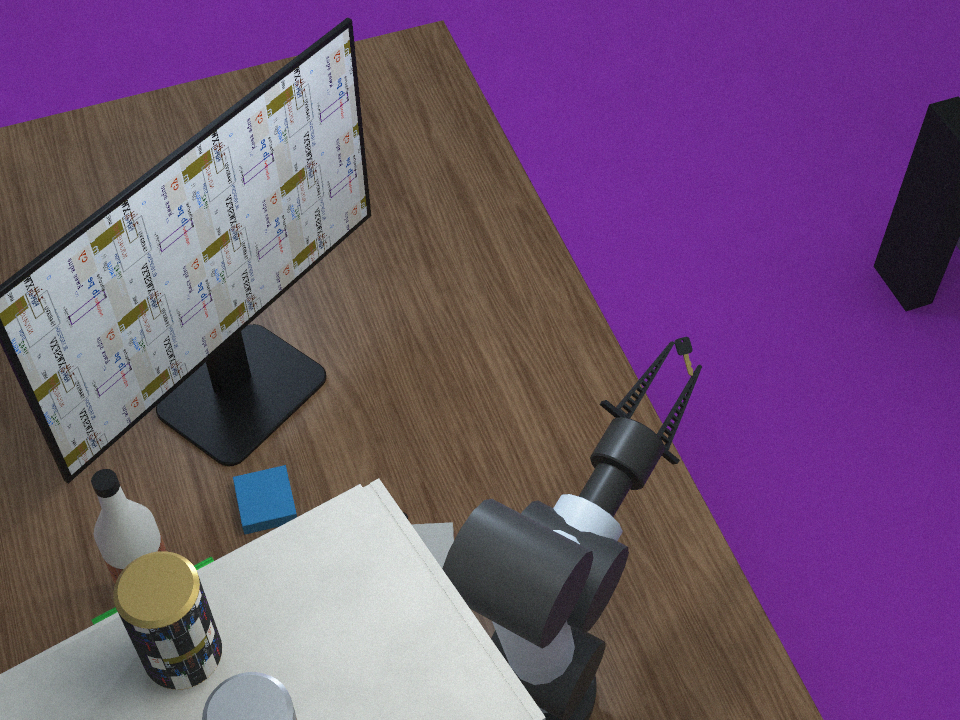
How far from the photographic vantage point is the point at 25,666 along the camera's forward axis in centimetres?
115.1

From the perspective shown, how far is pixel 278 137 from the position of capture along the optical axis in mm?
1799

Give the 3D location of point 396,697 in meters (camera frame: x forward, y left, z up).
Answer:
(1.133, 0.069, -0.278)

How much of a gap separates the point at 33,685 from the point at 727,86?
3008 mm

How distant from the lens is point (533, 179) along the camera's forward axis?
11.682 feet

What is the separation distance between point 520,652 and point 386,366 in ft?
2.27

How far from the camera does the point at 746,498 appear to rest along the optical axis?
2.98m

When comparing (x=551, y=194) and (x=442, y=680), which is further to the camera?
(x=551, y=194)

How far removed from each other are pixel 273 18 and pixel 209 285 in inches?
90.26

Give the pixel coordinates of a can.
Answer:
[168,619]

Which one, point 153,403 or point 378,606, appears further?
point 153,403

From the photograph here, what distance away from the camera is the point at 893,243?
3253mm

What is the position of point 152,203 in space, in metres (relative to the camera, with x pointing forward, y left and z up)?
(1.659, 0.395, 0.189)

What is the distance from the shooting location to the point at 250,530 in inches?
75.53

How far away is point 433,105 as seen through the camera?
244.5cm

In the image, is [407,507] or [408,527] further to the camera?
[407,507]

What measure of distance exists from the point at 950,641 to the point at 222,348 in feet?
5.43

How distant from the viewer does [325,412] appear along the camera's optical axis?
6.719 ft

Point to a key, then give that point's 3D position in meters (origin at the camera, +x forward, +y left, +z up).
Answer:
(685, 350), at (1.667, -0.249, 0.011)
